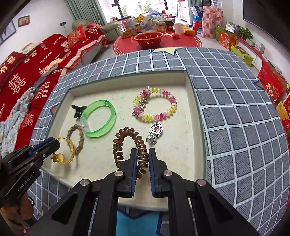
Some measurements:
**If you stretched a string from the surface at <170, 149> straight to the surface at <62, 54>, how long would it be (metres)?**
2.080 metres

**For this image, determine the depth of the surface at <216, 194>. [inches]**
1.8 inches

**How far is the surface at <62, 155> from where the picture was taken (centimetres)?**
15.0 centimetres

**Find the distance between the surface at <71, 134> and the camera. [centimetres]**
20.2 centimetres

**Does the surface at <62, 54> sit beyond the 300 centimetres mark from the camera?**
No

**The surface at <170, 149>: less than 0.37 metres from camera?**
Yes

